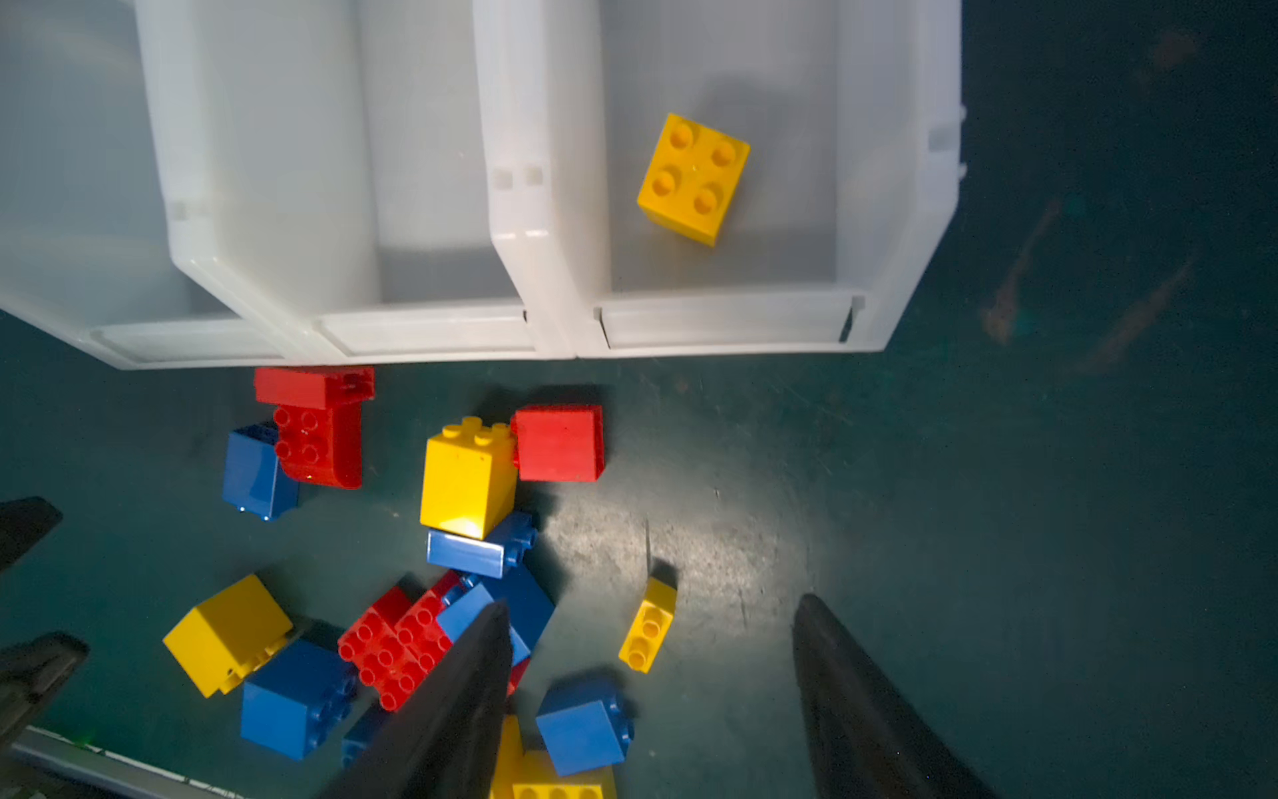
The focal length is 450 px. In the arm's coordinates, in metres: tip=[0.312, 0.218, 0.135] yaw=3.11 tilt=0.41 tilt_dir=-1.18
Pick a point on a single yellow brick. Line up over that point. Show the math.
Single yellow brick: pixel (693, 181)
Spot straight below the gripper: (680, 461)
Gap right in the image ≈ 0.008 m
Gap up in the image ≈ 0.108 m
Image right, in the arm's axes = (cos(yaw), sin(yaw)) = (cos(3.11), sin(3.11)) = (-1.000, 0.032)
Image up, in the arm's axes = (-sin(yaw), cos(yaw)) = (-0.032, -1.000)
Move = gap right × image right + gap up × image up = 0.008 × (-1.000, 0.032) + 0.108 × (-0.032, -1.000) = (-0.011, -0.108) m
New position = tip + move = (0.312, 0.218) + (-0.011, -0.108) = (0.301, 0.110) m
Distance to move = √((-0.011)² + (-0.108)²) = 0.109 m
Lined up before the move (within 0.02 m)? 0.109 ≥ 0.02, so no
